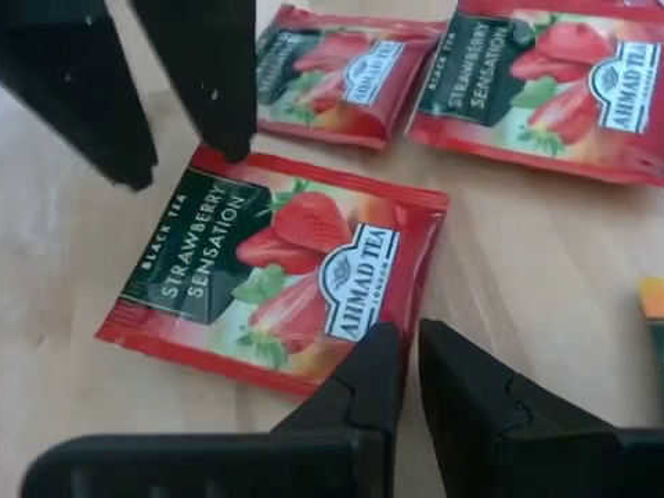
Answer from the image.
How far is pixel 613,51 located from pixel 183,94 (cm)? Roughly 12.1cm.
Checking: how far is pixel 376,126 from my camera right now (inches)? 5.6in from the camera.
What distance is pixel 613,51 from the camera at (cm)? The depth is 12.2cm.
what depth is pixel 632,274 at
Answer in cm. That's 10.7cm.
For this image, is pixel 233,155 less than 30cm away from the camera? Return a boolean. True
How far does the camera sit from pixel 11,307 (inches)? I'd estimate 5.6in.
